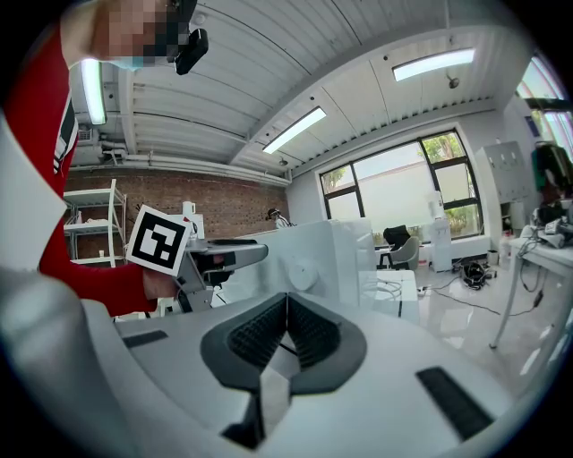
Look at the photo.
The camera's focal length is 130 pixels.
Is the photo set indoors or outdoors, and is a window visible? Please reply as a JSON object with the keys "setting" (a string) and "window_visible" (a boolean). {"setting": "indoors", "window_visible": true}
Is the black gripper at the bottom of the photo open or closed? The gripper appears to be closed, with the tips of its fingers together.
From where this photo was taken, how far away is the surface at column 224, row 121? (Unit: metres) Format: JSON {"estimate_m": 1.66}
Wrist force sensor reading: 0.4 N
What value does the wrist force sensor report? 0.4 N
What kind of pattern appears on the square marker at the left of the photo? A black-and-white block pattern
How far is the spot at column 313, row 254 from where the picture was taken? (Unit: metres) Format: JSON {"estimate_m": 0.17}
